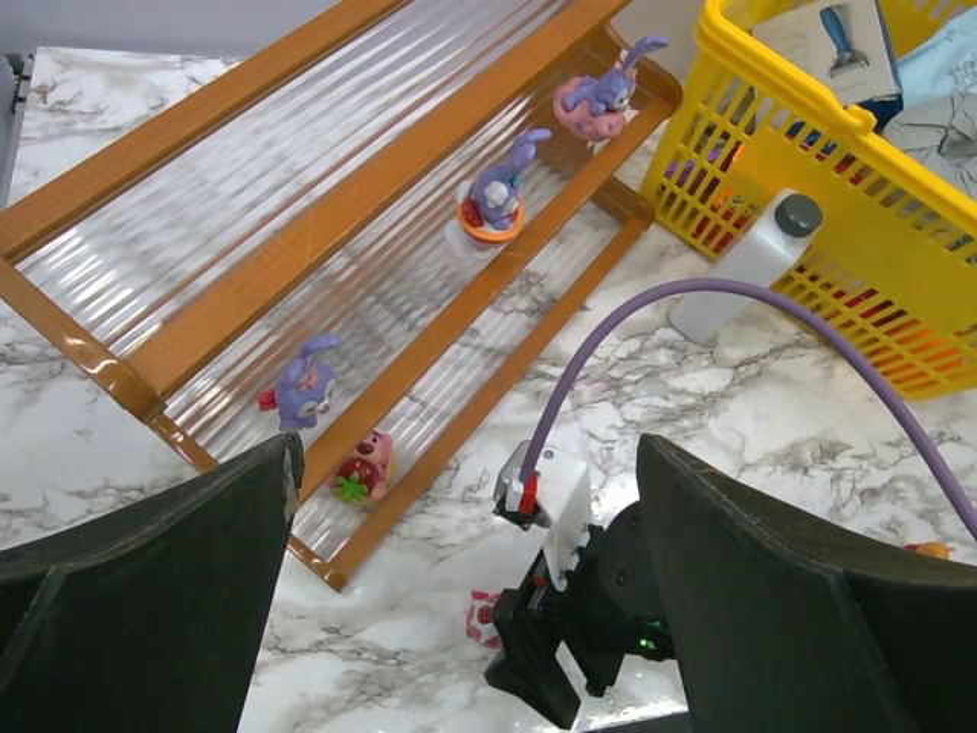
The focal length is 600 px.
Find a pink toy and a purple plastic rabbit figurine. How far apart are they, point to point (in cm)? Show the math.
Pink toy: pixel (480, 626), depth ~ 48.4 cm
Purple plastic rabbit figurine: pixel (608, 92), depth ~ 45.9 cm
Offset across the image ~ 43.4 cm
Depth offset = 48.4 - 45.9 = 2.5 cm
Straight-line distance = sqrt(offset across the image**2 + depth offset**2) = sqrt(43.4**2 + 2.5**2) = 43.5 cm
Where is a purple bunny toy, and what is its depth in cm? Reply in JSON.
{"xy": [299, 396], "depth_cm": 32.3}
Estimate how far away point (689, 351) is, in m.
0.625
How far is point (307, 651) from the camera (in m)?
0.458
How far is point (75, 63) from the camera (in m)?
0.619
